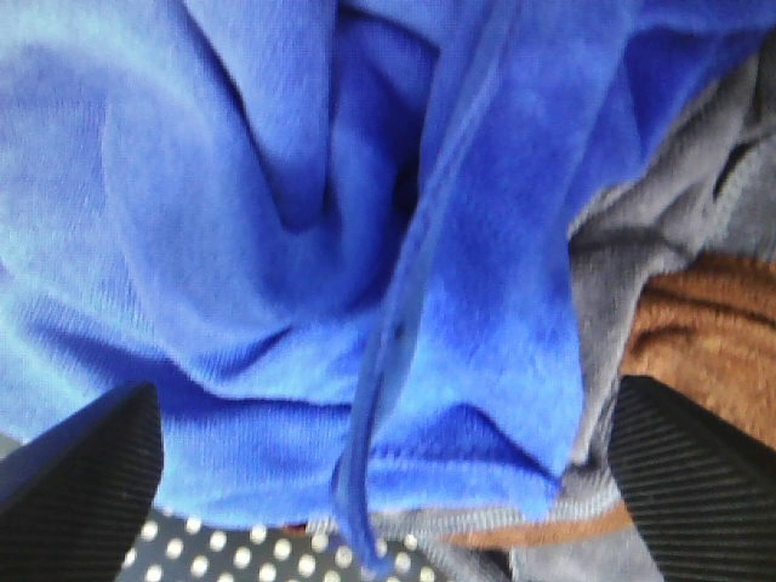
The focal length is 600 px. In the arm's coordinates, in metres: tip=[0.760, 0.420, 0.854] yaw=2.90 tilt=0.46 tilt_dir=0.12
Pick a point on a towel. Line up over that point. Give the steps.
Towel: pixel (286, 212)
Spot straight below the gripper: (394, 407)
Offset right in the image ≈ -0.037 m
Offset up in the image ≈ 0.029 m
Image right, in the arm's axes = (cos(yaw), sin(yaw)) = (cos(2.90), sin(2.90)) = (-0.971, 0.239)
Image up, in the arm's axes = (-sin(yaw), cos(yaw)) = (-0.239, -0.971)
Move = offset right × image right + offset up × image up = -0.037 × (-0.971, 0.239) + 0.029 × (-0.239, -0.971) = (0.029, -0.037) m
Target = tip + move = (0.760, 0.420) + (0.029, -0.037) = (0.789, 0.383) m
Length of the move = √(0.029² + (-0.037)²) = 0.047 m
Already lined up (within 0.02 m)? 0.047 ≥ 0.02, so no
